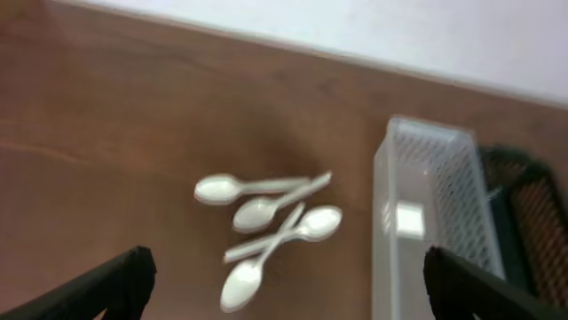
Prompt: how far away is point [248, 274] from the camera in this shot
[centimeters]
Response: 36.5 cm

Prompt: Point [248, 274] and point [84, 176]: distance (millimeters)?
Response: 273 mm

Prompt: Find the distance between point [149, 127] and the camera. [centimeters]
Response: 46.2 cm

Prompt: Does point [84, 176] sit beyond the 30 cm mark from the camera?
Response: Yes

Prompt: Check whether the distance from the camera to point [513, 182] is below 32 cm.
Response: No

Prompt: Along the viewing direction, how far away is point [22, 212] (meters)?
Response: 0.374 m

